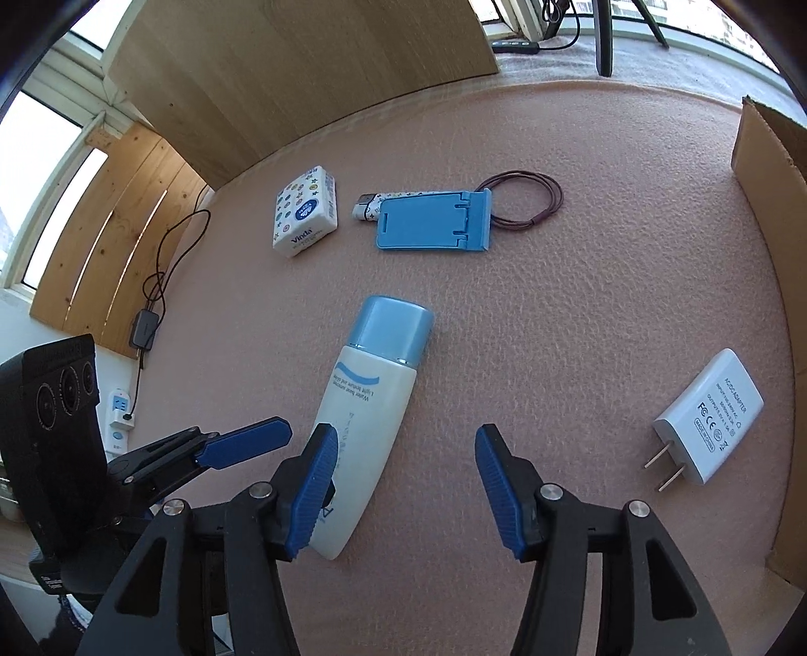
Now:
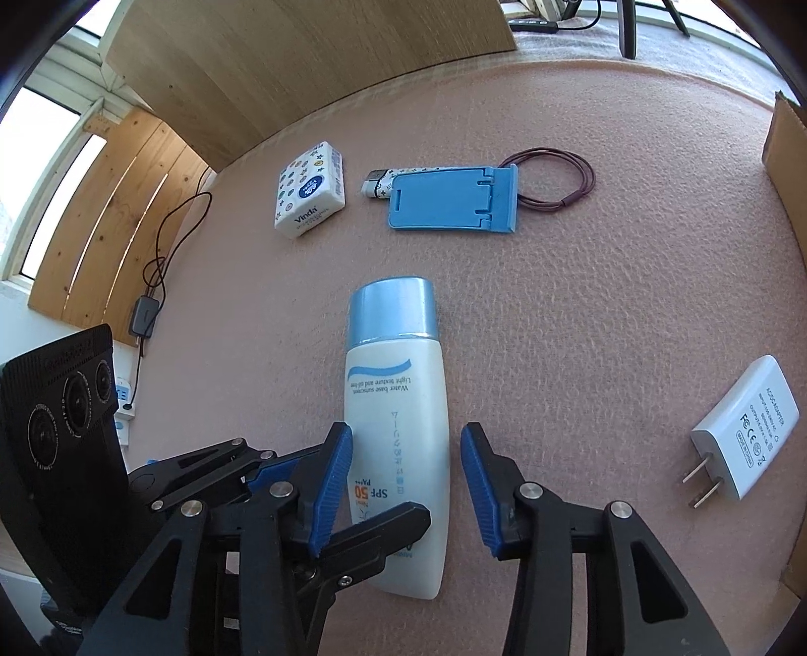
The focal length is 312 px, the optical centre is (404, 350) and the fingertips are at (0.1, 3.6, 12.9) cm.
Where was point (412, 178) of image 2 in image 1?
[398, 202]
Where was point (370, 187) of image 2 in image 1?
[360, 211]
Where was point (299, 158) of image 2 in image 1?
[295, 181]
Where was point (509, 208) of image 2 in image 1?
[483, 228]
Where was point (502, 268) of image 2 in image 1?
[476, 282]
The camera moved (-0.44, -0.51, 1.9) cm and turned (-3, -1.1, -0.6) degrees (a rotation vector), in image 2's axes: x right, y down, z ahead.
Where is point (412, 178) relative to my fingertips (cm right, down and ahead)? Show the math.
In image 1: (398, 202)
Lens distortion: too large to triangulate
Estimated depth ≈ 16.3 cm
Right of the camera ≈ 0.5 cm
Down from the camera ≈ -10.1 cm
Offset = (right, down, depth) - fingertips = (0.5, -10.1, 16.3) - (0.1, 3.6, 12.9) = (0.4, -13.7, 3.4) cm
Between the fingers? no
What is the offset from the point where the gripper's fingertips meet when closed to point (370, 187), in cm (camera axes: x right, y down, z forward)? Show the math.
In image 1: (360, 211)
Lens distortion: too large to triangulate
Estimated depth ≈ 18.8 cm
Right of the camera ≈ -2.3 cm
Down from the camera ≈ -10.9 cm
Offset = (right, down, depth) - fingertips = (-2.3, -10.9, 18.8) - (0.1, 3.6, 12.9) = (-2.4, -14.5, 5.9) cm
Between the fingers? no
